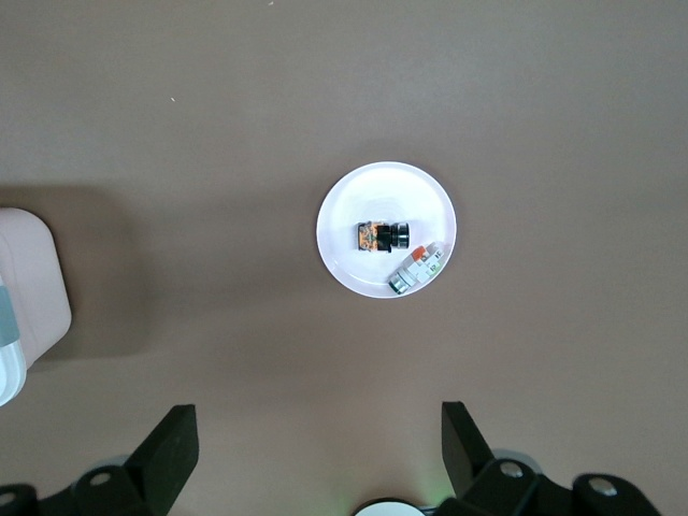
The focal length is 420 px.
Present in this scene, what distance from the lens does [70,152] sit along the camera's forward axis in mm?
539

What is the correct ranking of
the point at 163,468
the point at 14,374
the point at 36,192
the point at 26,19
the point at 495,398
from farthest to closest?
1. the point at 495,398
2. the point at 36,192
3. the point at 26,19
4. the point at 14,374
5. the point at 163,468

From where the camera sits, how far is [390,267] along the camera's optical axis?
576mm

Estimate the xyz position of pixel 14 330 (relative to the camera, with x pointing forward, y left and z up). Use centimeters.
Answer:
(45.2, 36.5, -7.8)

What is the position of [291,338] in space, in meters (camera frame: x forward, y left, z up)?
(0.612, 0.081, -0.115)

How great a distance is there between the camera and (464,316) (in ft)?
1.975

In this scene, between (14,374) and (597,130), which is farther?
(597,130)

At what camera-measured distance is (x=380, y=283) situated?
0.583 metres

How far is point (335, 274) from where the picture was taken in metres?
0.569

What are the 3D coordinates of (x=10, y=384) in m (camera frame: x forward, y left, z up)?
(0.467, 0.382, -0.141)

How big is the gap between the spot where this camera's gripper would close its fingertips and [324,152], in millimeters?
425

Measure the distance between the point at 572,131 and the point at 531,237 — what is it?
144 millimetres

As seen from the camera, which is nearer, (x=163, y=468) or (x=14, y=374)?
(x=163, y=468)

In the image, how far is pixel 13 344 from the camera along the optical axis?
454 mm

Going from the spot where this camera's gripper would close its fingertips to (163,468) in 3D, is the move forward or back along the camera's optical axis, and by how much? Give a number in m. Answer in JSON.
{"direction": "back", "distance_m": 0.042}

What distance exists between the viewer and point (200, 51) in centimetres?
50.6

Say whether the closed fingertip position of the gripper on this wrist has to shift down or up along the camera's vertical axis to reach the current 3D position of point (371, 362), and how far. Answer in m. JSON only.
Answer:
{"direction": "down", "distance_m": 0.095}

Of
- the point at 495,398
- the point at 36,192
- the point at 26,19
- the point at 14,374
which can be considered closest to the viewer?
the point at 14,374

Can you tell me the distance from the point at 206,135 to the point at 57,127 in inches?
7.60

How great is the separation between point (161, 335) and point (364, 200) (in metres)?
0.359

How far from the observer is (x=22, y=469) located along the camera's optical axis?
68.1cm

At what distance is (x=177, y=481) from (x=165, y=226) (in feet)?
1.608

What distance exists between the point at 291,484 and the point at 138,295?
0.396 meters

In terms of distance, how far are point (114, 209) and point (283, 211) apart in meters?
0.230

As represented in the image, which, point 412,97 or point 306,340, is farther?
point 306,340

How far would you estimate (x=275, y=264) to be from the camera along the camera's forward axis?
58.2 centimetres

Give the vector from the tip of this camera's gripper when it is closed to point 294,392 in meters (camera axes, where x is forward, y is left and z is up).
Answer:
(0.474, 0.070, -0.145)
